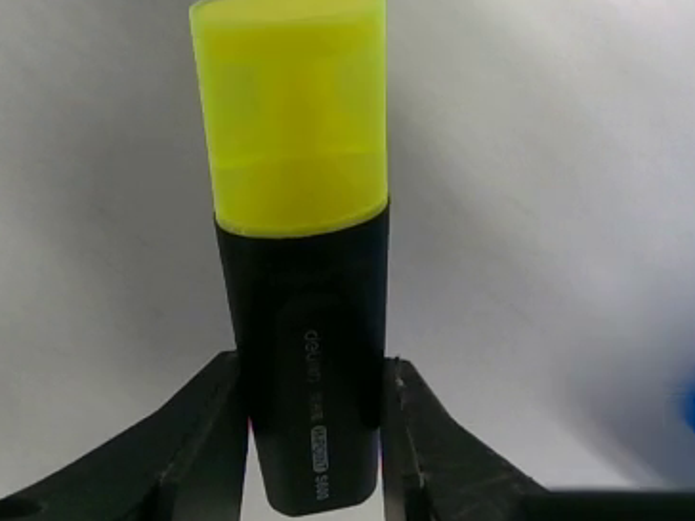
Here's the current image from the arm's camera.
Along the viewing direction, how far away is the point at <610, 397>?
19.1 cm.
Identify the one closer to the camera: the point at <632, 142> or the point at <247, 6>.
The point at <247, 6>.
What is the distance between the camera and the point at <130, 44>?
14.5 cm.
Determine the distance from the point at <216, 21> to the point at <638, 254>.
11.1 cm.
How far apart, point to point, are the point at <632, 142> and the point at <610, 397>?
7.0 cm.
Give me the depth of the point at <216, 21>.
10.2 cm.
